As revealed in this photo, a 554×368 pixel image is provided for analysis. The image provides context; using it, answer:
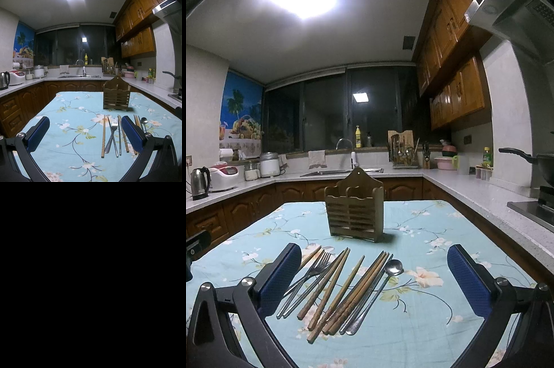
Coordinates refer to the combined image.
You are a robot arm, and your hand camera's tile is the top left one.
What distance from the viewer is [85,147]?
0.711 ft

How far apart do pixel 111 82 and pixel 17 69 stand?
5.854 ft

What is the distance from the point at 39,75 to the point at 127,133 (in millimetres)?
1996

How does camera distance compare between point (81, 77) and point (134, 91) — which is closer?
point (134, 91)

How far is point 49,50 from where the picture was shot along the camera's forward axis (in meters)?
1.982

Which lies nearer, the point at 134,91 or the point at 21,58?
the point at 134,91

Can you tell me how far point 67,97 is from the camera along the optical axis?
25.33 inches

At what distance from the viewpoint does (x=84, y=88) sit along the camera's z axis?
1.507 m

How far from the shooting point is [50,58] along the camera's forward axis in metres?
2.031

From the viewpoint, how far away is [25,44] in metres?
1.448

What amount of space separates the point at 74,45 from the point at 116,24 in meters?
1.250

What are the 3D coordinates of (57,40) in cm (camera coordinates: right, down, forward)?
(-89.5, -138.3, 193.3)

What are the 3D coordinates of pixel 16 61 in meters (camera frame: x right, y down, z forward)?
(-1.582, -0.649, 1.244)

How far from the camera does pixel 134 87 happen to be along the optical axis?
96.0 cm

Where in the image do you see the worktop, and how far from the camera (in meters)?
(75,112), 0.429 meters

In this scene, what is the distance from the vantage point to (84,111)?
0.446m

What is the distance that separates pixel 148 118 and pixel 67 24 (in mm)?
2579

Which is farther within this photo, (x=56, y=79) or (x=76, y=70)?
(x=76, y=70)
